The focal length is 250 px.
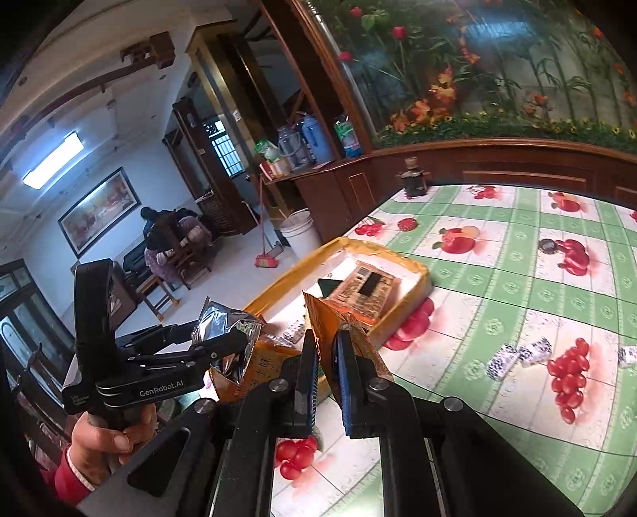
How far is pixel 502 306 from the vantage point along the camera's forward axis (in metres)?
0.234

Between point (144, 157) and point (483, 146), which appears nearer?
point (483, 146)

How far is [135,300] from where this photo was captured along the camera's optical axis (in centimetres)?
337.6

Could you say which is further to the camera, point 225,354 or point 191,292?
point 191,292

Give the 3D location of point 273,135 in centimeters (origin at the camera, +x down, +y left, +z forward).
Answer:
(-127.5, 47.4, 195.7)

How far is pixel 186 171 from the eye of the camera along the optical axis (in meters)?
3.971

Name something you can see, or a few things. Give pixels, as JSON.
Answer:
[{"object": "orange snack packet", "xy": [339, 318]}]

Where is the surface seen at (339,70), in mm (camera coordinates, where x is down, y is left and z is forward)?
(-1199, -87, 1075)

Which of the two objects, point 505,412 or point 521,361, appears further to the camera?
point 521,361

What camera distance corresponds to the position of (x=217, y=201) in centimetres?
359.8

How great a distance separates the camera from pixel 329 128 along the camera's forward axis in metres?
1.406

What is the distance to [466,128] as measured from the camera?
90.6 cm

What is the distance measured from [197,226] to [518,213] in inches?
138.54

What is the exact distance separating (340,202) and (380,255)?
128.7cm

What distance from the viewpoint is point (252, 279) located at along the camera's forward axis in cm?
232.6

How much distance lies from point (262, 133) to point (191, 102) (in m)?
2.193

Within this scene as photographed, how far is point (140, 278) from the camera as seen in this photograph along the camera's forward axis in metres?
3.380

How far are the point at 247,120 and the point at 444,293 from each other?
7.208 feet
